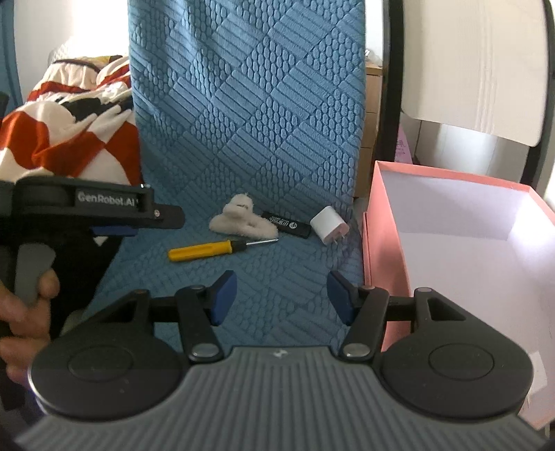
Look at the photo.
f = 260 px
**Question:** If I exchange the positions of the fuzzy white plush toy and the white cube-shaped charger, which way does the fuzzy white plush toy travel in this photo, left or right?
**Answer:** right

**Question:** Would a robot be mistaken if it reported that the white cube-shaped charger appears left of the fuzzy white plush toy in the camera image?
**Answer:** yes

